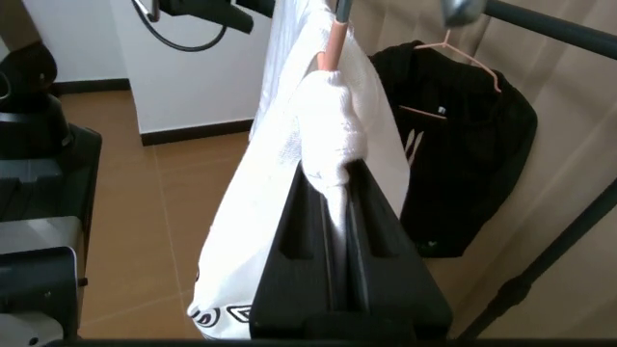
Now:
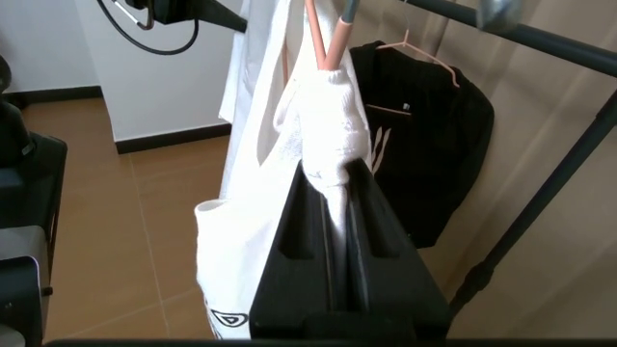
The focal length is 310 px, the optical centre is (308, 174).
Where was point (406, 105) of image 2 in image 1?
[441, 108]
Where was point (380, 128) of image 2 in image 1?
[412, 131]
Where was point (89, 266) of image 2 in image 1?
[112, 254]
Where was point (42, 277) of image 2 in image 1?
[79, 267]
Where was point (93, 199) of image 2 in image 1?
[119, 189]
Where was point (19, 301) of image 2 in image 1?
[57, 290]
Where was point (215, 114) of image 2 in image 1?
[238, 109]
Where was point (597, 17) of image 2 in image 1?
out of view
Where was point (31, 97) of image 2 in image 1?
[63, 88]
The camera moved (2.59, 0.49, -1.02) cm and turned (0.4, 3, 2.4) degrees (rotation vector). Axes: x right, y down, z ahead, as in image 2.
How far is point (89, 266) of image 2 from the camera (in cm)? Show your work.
In image 1: (112, 254)
Lens distortion: small
With the camera's turn undone = (112, 254) rotated by (-0.4, -3, -2.4) degrees = (92, 268)
Parallax in x = 92 - 89 = 3 px, too small to triangulate
Depth ≈ 125.4 cm
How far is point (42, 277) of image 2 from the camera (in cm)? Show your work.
In image 1: (79, 267)
Lens distortion: too large to triangulate
Depth ≈ 36.7 cm
